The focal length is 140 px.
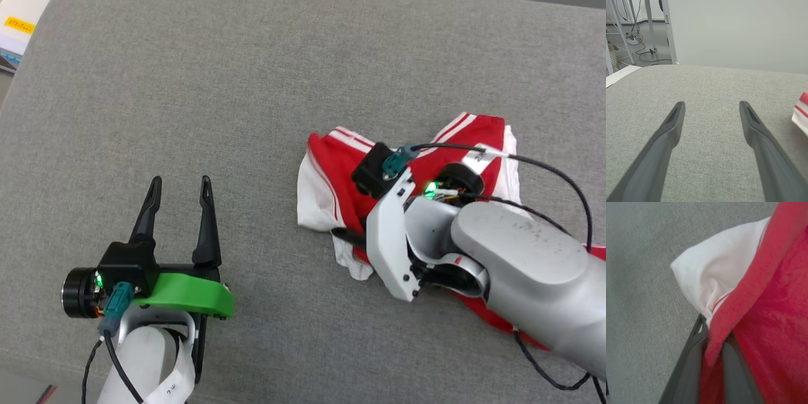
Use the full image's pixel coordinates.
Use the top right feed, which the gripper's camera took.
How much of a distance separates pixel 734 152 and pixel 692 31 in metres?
0.55

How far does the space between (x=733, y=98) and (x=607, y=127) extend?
0.742 feet

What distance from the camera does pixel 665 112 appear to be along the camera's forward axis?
242mm

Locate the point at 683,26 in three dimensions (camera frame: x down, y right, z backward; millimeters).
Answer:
(-319, -100, -570)

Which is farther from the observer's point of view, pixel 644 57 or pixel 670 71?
pixel 644 57

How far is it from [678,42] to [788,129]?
1.910 feet

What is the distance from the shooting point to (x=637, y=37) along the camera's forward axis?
186.9 cm

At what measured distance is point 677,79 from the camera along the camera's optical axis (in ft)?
1.09

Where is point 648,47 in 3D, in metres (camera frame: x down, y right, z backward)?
(-0.644, -0.701, -1.607)

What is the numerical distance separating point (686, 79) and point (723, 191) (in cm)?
24.5

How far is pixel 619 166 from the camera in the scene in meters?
0.17

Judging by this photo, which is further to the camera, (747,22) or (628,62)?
(628,62)

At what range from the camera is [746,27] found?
1.678 ft

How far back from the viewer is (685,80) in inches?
12.93

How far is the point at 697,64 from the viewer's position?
2.180 ft

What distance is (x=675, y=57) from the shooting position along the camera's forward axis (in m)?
0.68

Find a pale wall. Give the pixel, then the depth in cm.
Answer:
(765,33), 50.8 cm

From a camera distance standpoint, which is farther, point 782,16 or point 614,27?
point 614,27
